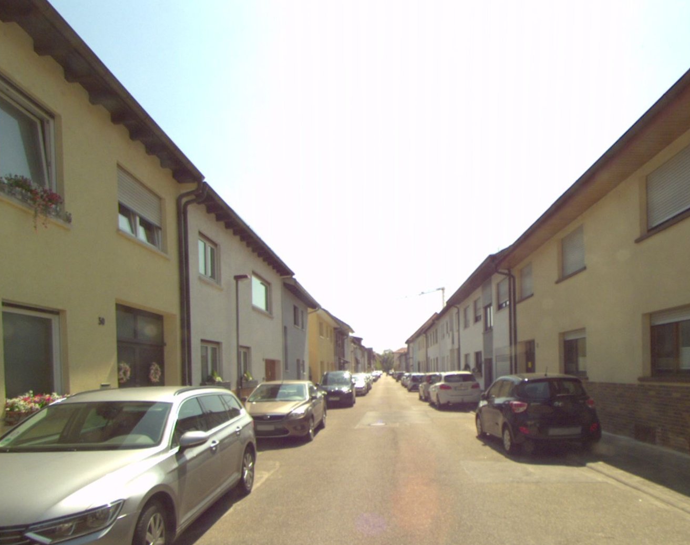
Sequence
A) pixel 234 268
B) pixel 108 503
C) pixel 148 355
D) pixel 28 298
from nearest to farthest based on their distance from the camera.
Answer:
1. pixel 108 503
2. pixel 28 298
3. pixel 148 355
4. pixel 234 268

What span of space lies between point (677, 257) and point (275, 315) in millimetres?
15331

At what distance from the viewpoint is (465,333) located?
29.1 meters

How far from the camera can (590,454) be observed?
7.78 meters

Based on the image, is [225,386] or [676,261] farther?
[225,386]

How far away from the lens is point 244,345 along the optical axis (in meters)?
15.9

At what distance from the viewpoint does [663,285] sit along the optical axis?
8363 mm

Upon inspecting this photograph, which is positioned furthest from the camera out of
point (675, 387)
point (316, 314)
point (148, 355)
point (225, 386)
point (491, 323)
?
point (316, 314)

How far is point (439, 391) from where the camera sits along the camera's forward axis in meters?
18.9

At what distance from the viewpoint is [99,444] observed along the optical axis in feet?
17.0

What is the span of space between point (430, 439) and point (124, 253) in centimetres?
757

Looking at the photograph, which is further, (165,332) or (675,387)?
(165,332)

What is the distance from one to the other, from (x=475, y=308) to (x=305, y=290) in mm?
9496

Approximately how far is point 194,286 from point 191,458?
28.7ft

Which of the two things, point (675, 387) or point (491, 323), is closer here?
point (675, 387)

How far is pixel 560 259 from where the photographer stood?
45.4 feet

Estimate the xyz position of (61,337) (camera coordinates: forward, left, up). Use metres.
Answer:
(7.35, 4.12, -1.01)

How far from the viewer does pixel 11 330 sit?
673 cm

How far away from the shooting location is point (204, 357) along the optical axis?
1343cm

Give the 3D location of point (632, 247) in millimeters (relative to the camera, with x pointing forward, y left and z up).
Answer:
(9580, -5866, 486)

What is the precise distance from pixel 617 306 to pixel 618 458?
3554 mm

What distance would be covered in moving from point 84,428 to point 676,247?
935 centimetres

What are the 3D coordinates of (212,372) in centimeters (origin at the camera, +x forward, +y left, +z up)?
(1375, 376, -289)
